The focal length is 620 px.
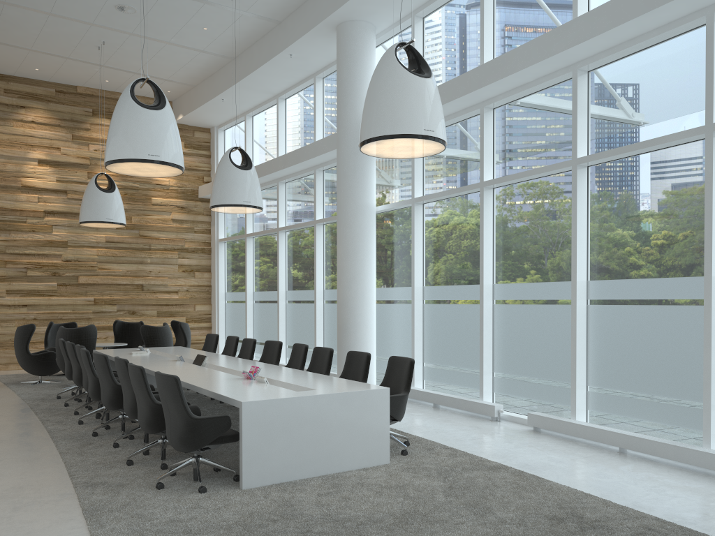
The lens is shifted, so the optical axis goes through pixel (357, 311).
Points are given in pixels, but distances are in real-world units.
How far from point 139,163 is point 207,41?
6568 millimetres

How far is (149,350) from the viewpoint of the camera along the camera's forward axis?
10.7 metres

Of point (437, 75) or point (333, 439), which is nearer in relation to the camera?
point (333, 439)

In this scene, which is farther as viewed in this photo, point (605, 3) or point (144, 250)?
point (144, 250)

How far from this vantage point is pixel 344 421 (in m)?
5.64

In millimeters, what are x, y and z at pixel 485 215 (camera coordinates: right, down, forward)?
(1755, -1309, 8480)

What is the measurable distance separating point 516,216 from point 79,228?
11.0 metres

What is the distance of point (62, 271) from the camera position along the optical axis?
14.6m

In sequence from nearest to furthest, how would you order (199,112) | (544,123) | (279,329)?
(544,123), (279,329), (199,112)

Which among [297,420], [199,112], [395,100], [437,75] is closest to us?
[297,420]

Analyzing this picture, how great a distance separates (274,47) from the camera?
11.6 metres

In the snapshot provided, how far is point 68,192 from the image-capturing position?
48.1 ft

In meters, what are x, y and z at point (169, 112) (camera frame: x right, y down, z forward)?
(-2.14, -2.26, 7.05)

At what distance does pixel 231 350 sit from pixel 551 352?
5.32 m

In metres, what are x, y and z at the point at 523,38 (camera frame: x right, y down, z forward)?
(2.15, -3.53, 8.02)

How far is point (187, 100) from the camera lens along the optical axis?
49.8 ft

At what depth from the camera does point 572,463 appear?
5954 mm

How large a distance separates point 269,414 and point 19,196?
1183cm

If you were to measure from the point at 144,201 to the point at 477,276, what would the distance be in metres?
10.0

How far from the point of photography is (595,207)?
7.06 m

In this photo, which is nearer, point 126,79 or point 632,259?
point 632,259

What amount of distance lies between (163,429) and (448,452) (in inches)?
112

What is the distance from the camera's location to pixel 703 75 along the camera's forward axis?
5.94m
